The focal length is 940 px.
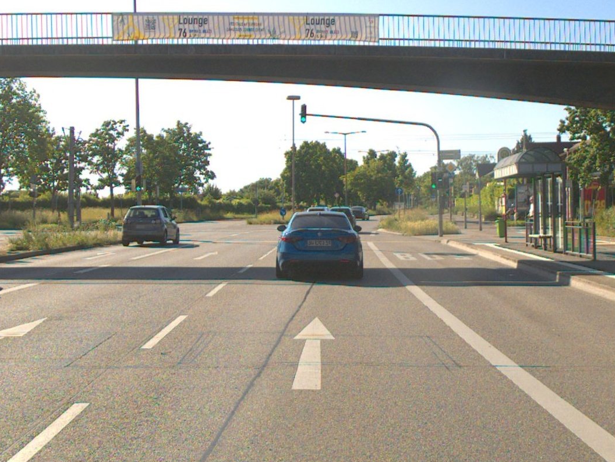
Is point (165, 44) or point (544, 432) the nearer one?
point (544, 432)

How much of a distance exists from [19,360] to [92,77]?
21733mm

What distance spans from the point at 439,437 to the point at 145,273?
16162 mm

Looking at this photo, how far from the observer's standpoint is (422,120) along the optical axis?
46698mm

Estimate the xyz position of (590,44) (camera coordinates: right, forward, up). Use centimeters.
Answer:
(844, 2783, 530)

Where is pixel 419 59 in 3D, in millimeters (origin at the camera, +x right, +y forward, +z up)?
(3468, 29120, 5093)

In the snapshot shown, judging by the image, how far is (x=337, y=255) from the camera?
1908cm

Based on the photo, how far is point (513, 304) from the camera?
14720mm

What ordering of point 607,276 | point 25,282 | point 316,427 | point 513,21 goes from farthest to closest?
1. point 513,21
2. point 25,282
3. point 607,276
4. point 316,427

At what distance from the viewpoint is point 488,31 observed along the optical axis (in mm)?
27894

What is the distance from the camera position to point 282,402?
25.3 ft

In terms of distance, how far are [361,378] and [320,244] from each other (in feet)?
34.8

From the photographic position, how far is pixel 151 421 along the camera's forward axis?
7.05 metres

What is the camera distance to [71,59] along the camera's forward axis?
95.7ft

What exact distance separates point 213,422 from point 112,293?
10.6m

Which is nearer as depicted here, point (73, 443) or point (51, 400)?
point (73, 443)

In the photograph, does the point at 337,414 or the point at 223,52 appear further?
the point at 223,52

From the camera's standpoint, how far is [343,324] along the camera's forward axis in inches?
492

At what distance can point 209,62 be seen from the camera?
29250 millimetres

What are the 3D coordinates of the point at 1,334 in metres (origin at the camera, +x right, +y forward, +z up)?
(-3.86, 11.96, -1.24)

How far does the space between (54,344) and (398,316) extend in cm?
486

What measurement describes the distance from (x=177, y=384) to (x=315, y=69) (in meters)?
21.7

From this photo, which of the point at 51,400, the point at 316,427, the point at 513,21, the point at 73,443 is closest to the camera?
the point at 73,443
